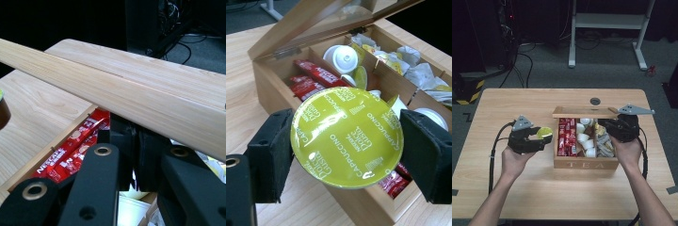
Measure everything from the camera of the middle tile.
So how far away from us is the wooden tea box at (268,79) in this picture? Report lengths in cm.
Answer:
Maybe 22.5 cm.
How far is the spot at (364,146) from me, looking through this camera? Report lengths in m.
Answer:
Estimated at 0.082 m.
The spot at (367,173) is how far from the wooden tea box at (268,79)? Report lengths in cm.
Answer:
~18.3 cm
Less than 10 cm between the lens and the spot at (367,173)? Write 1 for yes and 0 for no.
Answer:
1
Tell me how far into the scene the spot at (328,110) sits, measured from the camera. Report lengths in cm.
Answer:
I'd say 9.0 cm.
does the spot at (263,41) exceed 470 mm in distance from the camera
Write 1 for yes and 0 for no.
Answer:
0
